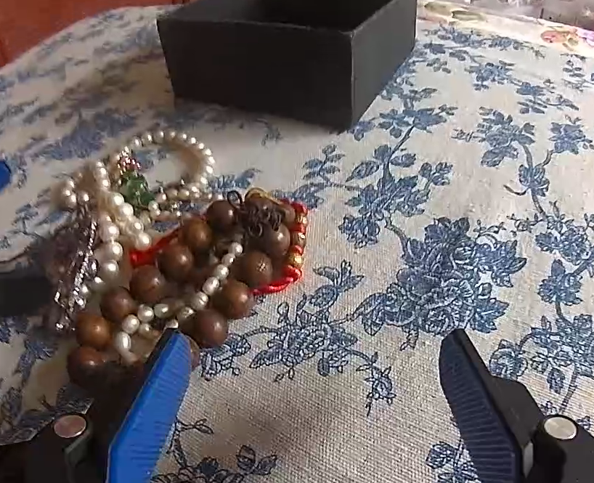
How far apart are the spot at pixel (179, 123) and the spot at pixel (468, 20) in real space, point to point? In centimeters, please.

115.4

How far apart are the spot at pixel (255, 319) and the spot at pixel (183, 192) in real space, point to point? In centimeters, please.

7.3

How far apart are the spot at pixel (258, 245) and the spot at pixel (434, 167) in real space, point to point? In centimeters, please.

10.1

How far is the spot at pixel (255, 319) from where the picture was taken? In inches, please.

6.3

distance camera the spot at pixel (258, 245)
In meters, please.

0.166

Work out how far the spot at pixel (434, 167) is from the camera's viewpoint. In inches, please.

8.3

